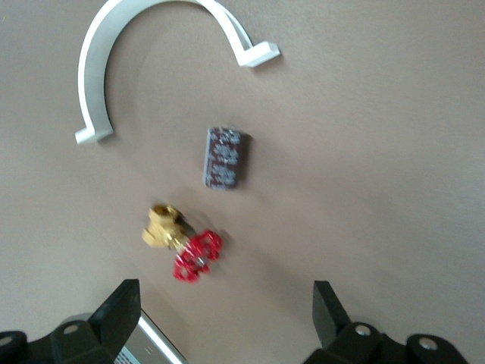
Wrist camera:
After a quarter turn to the right, which edge would the white curved clip be closer to, the top or bottom?
[A] bottom [B] top
B
From the camera's viewpoint, on which side of the small dark patterned block at <223, 158> is the white curved clip located: right or left?
[A] left [B] right
A
